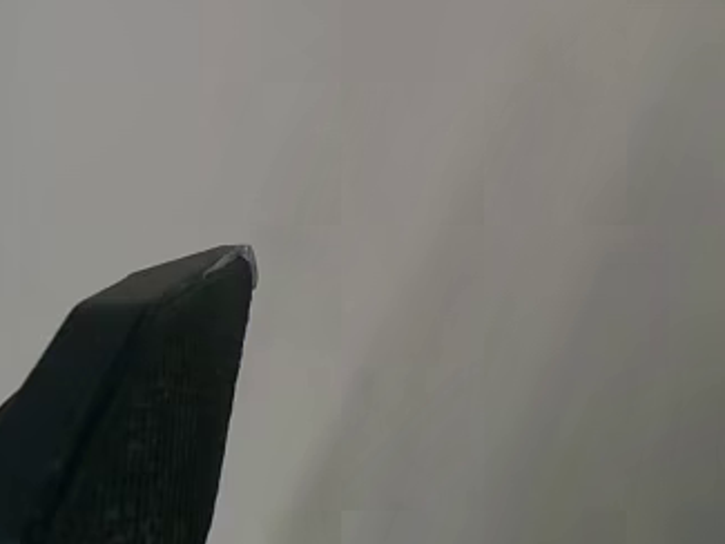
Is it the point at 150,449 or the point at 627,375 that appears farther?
the point at 627,375

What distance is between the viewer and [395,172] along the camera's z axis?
9.01 inches

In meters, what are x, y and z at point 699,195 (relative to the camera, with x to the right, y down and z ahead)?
(0.080, -0.018, 0.200)

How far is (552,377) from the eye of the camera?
19.7cm

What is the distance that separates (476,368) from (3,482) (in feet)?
0.489

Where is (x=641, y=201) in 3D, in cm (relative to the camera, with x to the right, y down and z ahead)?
(6.7, -1.7, 20.4)

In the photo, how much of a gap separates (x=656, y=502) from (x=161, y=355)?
132mm

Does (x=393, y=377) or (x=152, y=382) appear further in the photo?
(x=393, y=377)

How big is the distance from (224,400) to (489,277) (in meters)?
0.123

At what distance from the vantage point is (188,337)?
0.086 meters

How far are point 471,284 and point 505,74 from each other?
0.193 ft

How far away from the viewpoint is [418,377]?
0.208 meters

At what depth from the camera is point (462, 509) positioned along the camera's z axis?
19.3 cm

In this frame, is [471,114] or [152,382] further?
[471,114]

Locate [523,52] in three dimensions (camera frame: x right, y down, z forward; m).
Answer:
(0.043, -0.059, 0.229)

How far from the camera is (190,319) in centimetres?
8.6

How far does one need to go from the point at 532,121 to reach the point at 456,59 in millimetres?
30

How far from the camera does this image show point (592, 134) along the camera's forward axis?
215 mm

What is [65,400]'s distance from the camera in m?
0.070

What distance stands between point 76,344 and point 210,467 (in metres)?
0.022

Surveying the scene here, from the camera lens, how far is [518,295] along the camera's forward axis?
8.15 inches
